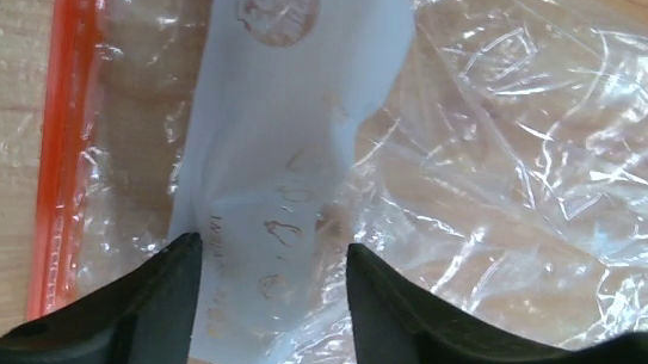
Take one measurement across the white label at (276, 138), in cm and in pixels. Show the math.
Physical size ≈ 4.7 cm
Opposite edges: (190, 122), (353, 153)
Apparent size = √((353 - 190)² + (153 - 122)²) = 166 px
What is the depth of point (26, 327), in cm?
7.5
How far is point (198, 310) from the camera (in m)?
0.151
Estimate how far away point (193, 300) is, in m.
0.148
